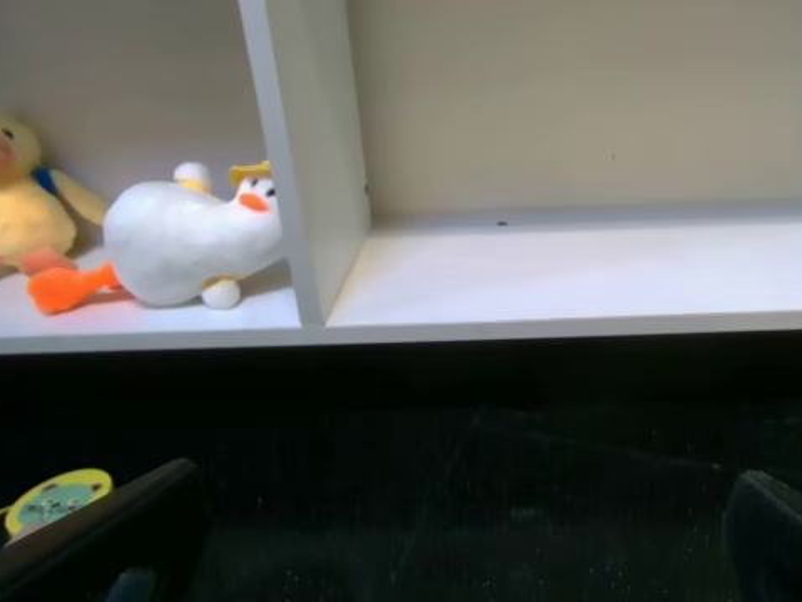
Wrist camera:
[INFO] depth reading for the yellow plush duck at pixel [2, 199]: 381 millimeters
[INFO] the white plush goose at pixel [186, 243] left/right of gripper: Left
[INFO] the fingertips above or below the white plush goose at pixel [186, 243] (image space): Below
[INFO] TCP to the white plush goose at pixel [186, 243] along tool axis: 220 millimeters
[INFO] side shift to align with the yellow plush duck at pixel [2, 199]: Left: 331 millimeters
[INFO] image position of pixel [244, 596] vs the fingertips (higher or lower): Lower
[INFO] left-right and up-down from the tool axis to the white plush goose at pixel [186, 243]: Left: 167 millimeters / down: 44 millimeters
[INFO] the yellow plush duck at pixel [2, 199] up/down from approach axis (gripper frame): Down: 41 millimeters
